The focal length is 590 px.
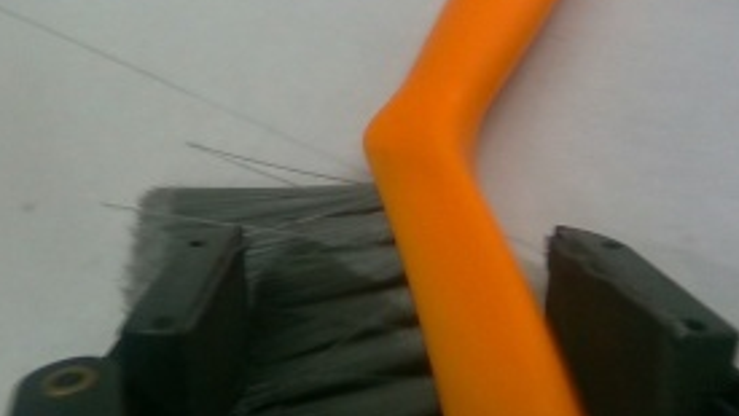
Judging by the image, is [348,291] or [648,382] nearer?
[648,382]

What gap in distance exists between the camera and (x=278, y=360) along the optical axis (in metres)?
0.097

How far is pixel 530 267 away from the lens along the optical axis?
0.116 m

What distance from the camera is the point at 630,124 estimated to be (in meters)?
0.124

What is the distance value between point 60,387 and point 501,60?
0.296ft

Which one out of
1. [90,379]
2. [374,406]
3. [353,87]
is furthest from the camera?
[353,87]

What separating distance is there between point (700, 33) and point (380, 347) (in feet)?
0.320

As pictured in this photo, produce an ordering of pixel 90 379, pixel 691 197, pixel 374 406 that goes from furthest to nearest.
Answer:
1. pixel 691 197
2. pixel 374 406
3. pixel 90 379

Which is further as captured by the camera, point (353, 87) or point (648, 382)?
point (353, 87)

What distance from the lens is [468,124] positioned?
0.343 feet

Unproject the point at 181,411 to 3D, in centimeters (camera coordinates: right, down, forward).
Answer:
(-2.2, 2.4, 6.7)

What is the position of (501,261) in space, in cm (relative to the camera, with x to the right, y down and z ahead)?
(2.0, 0.8, 8.9)

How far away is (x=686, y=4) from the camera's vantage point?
0.133 meters

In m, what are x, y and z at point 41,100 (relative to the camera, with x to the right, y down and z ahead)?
(-0.095, -0.031, 0.167)

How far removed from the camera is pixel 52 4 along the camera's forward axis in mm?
183

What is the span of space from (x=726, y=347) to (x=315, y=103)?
10.4 centimetres

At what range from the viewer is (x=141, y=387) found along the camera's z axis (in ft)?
0.218

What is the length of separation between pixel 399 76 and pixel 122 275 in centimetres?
8.1

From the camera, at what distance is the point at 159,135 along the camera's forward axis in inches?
5.97

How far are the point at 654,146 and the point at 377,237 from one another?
61mm

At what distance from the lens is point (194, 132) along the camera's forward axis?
149 millimetres

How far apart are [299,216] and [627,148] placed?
0.068m

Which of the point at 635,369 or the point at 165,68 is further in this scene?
the point at 165,68
